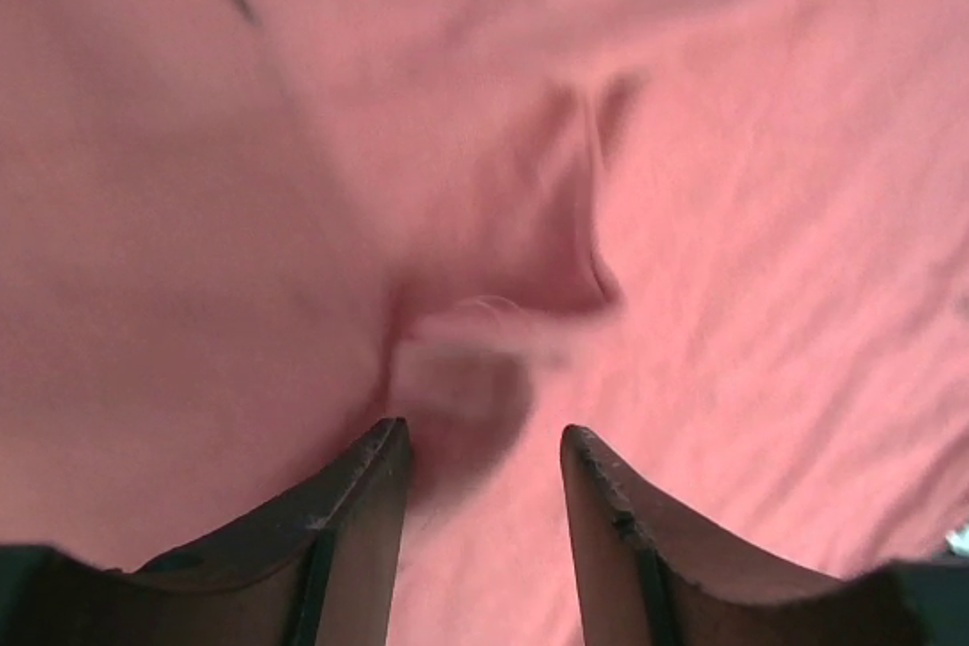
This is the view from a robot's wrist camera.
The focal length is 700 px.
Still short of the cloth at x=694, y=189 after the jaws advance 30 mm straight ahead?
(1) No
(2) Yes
2
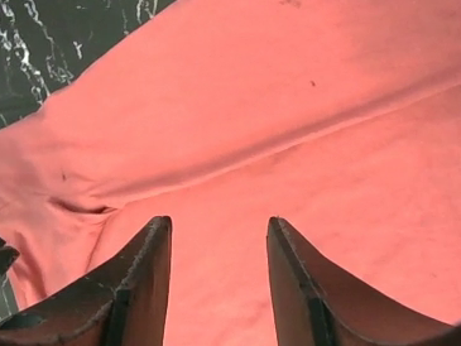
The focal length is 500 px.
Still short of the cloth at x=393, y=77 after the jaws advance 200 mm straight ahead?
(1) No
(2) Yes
1
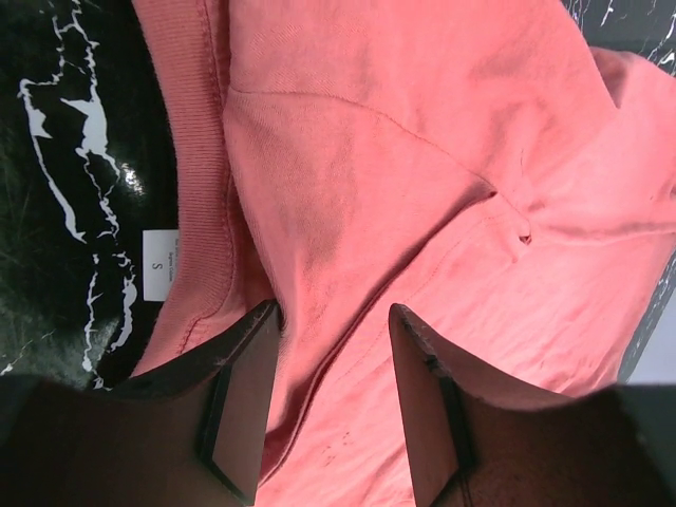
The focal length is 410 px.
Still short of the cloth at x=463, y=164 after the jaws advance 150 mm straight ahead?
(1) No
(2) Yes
1
